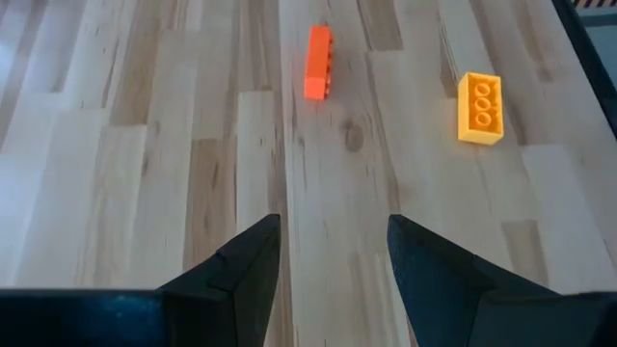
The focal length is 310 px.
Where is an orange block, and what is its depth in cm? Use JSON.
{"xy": [318, 78], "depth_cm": 28.5}
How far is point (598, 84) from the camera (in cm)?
31.6
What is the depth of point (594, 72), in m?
0.322
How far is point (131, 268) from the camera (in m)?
0.255
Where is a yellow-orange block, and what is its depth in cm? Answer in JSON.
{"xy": [480, 104], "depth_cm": 28.9}
